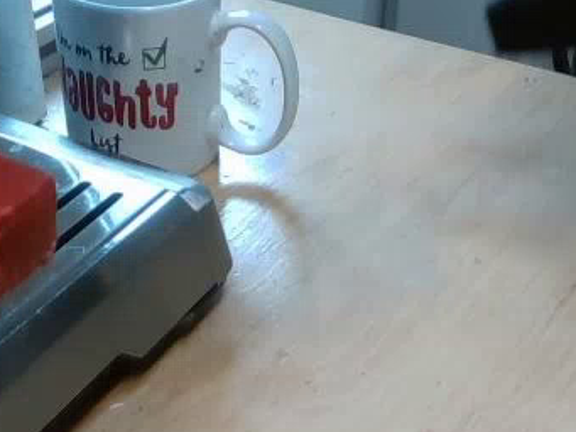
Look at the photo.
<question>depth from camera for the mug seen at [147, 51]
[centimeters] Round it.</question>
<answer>Approximately 48 centimeters.</answer>
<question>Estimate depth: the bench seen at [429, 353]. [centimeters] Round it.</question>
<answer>About 42 centimeters from the camera.</answer>
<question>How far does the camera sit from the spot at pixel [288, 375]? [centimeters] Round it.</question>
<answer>41 centimeters.</answer>
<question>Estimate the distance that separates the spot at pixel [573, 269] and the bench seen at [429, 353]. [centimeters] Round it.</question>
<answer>10 centimeters</answer>
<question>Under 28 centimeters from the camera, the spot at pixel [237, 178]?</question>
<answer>no</answer>
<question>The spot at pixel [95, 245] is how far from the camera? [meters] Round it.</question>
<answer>0.38 meters.</answer>
